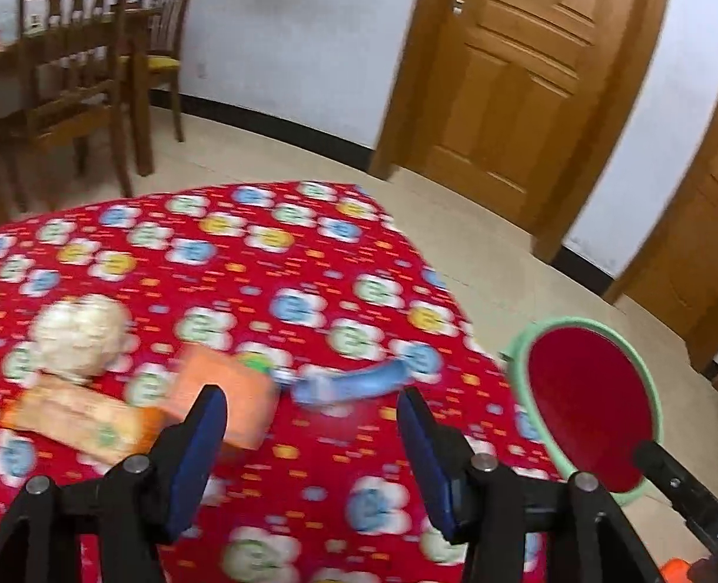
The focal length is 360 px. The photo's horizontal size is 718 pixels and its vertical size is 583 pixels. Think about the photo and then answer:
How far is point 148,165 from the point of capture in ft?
4.187

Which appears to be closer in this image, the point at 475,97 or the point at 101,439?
the point at 101,439

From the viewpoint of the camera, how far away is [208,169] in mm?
1432

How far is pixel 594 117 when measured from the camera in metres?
1.259

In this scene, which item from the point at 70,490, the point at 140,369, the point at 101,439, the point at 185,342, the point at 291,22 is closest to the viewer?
the point at 70,490

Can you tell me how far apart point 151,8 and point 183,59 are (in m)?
0.922

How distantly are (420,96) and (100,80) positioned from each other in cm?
134.6

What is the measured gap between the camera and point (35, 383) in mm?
164

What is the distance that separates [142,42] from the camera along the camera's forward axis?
2.960 feet

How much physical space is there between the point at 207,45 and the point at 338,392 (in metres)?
2.095

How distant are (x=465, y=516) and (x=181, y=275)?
0.881 feet

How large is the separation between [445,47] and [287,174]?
969 millimetres

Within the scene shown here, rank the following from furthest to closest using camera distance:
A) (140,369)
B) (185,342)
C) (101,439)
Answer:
(185,342) > (140,369) > (101,439)

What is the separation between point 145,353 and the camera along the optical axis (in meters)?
0.210

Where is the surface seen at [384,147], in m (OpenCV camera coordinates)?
(0.130, -0.662, 1.586)

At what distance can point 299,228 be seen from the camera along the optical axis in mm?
346

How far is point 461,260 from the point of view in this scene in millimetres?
1384

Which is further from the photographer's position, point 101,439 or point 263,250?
point 263,250

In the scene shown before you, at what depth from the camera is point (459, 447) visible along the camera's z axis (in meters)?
0.085

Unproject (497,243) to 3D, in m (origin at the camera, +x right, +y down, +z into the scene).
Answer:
(0.629, -0.215, 1.553)

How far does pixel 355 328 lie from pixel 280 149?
1644mm

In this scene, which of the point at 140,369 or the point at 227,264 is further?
the point at 227,264

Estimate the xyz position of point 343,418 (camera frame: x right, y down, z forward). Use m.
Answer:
(-0.008, 0.080, 0.218)
